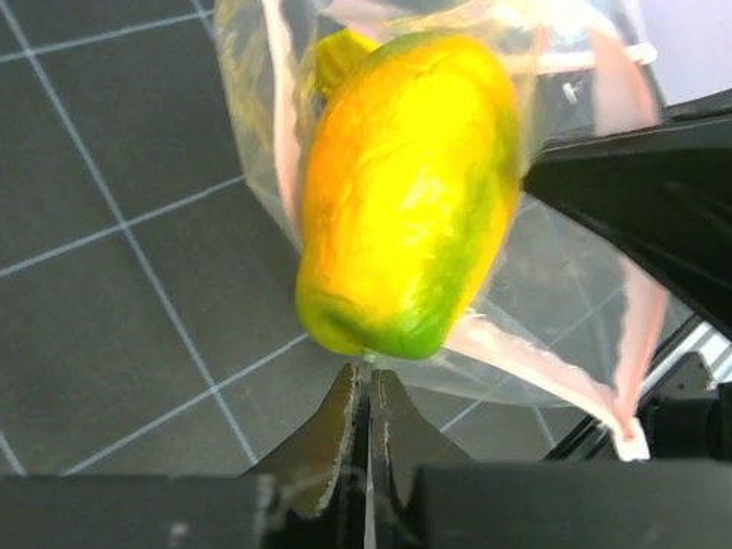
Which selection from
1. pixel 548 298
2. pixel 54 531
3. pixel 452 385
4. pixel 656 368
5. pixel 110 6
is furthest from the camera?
pixel 656 368

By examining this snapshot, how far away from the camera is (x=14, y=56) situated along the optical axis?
332 millimetres

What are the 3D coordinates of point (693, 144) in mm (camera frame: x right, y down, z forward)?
(73, -29, 130)

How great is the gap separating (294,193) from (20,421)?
21.8cm

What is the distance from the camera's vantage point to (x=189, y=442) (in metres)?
0.33

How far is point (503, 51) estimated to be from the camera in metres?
0.17

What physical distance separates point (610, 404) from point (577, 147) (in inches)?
3.98

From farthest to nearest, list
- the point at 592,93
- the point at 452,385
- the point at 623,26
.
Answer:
the point at 623,26 > the point at 452,385 > the point at 592,93

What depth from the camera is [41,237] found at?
0.32 metres

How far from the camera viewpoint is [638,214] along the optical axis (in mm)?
149

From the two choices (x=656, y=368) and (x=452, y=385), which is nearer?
(x=452, y=385)

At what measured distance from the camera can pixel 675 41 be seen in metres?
0.64

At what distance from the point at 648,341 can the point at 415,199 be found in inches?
3.70

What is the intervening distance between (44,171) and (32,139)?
0.02m

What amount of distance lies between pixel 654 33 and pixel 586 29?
61.2cm

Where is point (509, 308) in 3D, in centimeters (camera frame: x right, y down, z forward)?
(11.5, 2.8, 46.5)

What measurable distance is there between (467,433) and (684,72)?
49.1cm

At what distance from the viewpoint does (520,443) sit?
1.454 ft

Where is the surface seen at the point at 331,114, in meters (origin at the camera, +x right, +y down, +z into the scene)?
(-0.010, -0.046, 0.171)

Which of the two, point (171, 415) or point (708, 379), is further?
point (708, 379)

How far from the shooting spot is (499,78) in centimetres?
16.7

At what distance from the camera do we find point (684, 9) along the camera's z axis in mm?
627

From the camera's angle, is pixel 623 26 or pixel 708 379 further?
pixel 623 26
